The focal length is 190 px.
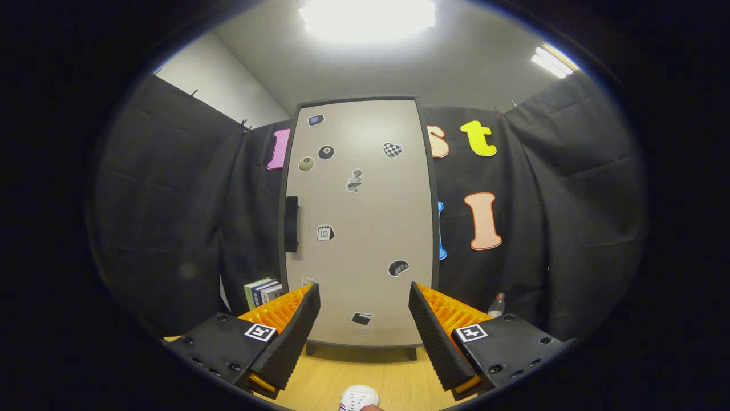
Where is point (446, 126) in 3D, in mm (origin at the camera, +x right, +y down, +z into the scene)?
(415, -539, 853)

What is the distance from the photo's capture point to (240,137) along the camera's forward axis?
41.03 inches

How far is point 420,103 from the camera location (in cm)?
44.4

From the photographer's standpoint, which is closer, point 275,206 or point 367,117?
point 367,117

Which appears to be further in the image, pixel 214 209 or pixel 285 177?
pixel 214 209

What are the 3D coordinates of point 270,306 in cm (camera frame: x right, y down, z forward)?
(-6.7, 7.2, 9.7)

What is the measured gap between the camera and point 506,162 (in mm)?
748

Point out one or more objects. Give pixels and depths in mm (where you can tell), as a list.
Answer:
- black cloth wall [542,228]
- wooden floor [393,382]
- shoe cabinet [359,222]: 414 mm
- dark handle [291,224]: 402 mm
- small clear bottle [497,305]

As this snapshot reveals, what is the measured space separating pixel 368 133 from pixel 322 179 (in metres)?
0.18

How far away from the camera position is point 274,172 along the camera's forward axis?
40.08 inches

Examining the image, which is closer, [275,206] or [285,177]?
[285,177]

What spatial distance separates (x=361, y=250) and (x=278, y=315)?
1.051 feet

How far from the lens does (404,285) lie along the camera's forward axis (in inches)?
15.28

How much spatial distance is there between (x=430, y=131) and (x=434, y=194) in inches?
25.71

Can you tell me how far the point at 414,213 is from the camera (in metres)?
0.41

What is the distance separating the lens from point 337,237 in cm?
41.3

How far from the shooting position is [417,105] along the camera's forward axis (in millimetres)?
444

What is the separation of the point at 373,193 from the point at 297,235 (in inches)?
8.30
